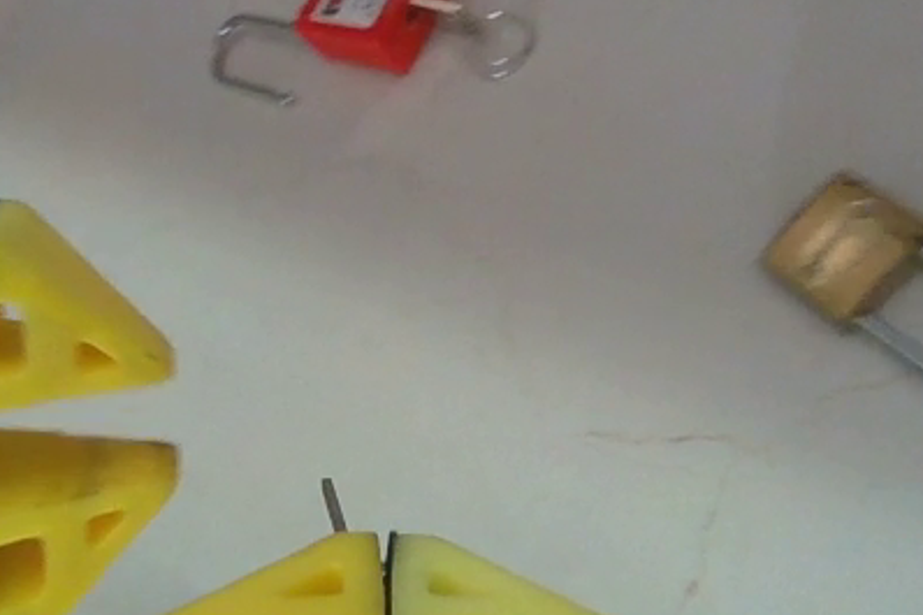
Query: If this camera image were flipped horizontally twice, which side of the brass padlock at (x=847, y=254) would the red padlock at (x=367, y=8) be on: right or left?
Result: Left
Query: If the red padlock at (x=367, y=8) and the brass padlock at (x=847, y=254) swapped places, would the red padlock at (x=367, y=8) end up farther from the camera than it is now?
Result: No
Query: Is the gripper's right side, from the camera's view, the side facing the brass padlock at (x=847, y=254)?
Result: Yes
